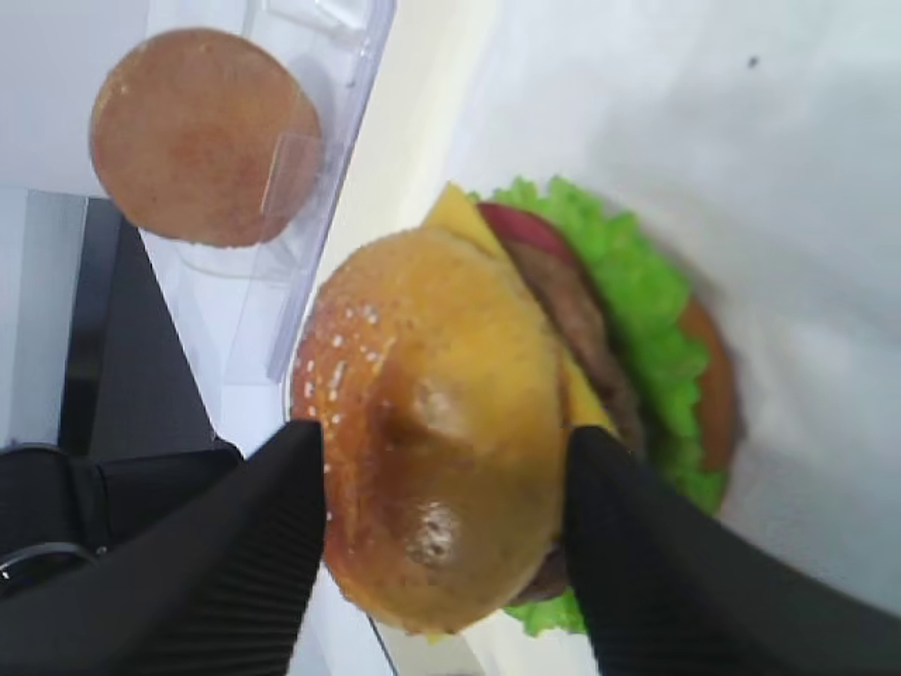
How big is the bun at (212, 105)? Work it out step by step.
Physical span ≈ 9.1 cm
Edges: (188, 239), (225, 33)
Span in the image = √((225 − 188)² + (239 − 33)²) = 209 px
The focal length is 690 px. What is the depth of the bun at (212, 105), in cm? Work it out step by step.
Distance from the camera = focal length × physical span / span in the image = 690 × 9.1 / 209 = 30.0 cm
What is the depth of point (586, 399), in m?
0.13
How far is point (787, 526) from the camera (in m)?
0.15
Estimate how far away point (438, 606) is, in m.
0.13
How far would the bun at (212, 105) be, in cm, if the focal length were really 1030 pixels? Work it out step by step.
Distance from the camera = focal length × physical span / span in the image = 1030 × 9.1 / 209 = 44.8 cm
